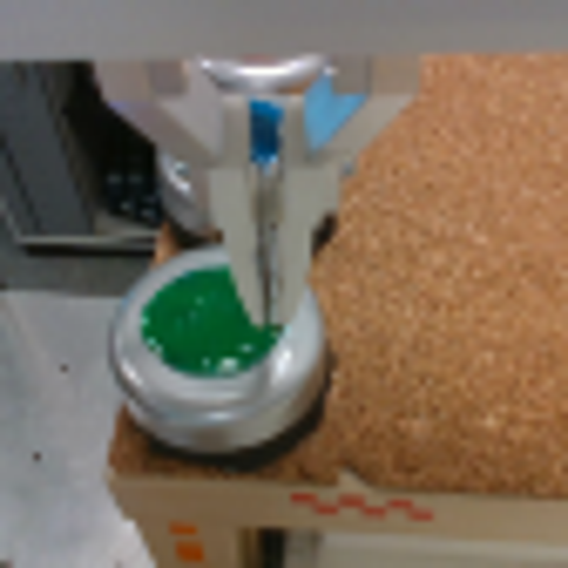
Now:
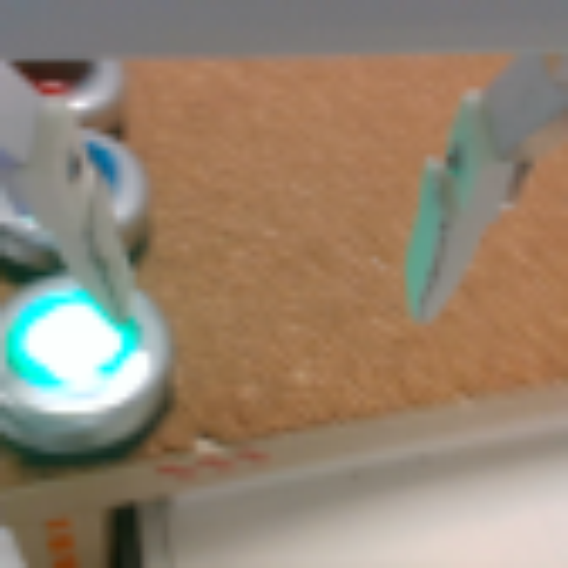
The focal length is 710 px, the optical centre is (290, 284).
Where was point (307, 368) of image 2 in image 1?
[501, 414]
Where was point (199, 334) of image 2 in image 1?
[371, 345]
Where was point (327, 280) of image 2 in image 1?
[546, 307]
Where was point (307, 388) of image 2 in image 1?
[495, 438]
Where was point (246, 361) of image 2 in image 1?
[422, 388]
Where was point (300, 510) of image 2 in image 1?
out of view
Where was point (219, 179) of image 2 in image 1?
[431, 170]
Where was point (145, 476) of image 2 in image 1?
[278, 500]
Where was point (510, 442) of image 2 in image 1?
out of view
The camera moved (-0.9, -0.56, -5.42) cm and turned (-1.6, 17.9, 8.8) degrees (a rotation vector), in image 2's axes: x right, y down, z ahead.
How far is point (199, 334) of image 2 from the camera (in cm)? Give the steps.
Same point in image 1: (371, 345)
Lens distortion: small
With the camera's turn undone = (371, 345) rotated by (1.6, -17.9, -8.8) degrees = (155, 330)
Disparity in x = 155 - 199 = -44 px
Pixels from centre = 155 - 290 = -135 px
Depth = (focal length * move right - pixels from centre * move ahead) / disparity = (710 * (-0.9) - (-135) * (-5.42)) / (-44) = (-639 - 731.7) / (-44) = -1370.7 / (-44) = 31.2 cm
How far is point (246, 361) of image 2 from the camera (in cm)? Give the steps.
Same point in image 1: (422, 388)
Lens distortion: small
With the camera's turn undone = (422, 388) rotated by (1.6, -17.9, -8.8) degrees = (212, 363)
Disparity in x = 212 - 246 = -34 px
Pixels from centre = 212 - 290 = -78 px
Depth = (focal length * move right - pixels from centre * move ahead) / disparity = (710 * (-0.9) - (-78) * (-5.42)) / (-34) = (-639 - 422.76) / (-34) = -1061.76 / (-34) = 31.2 cm
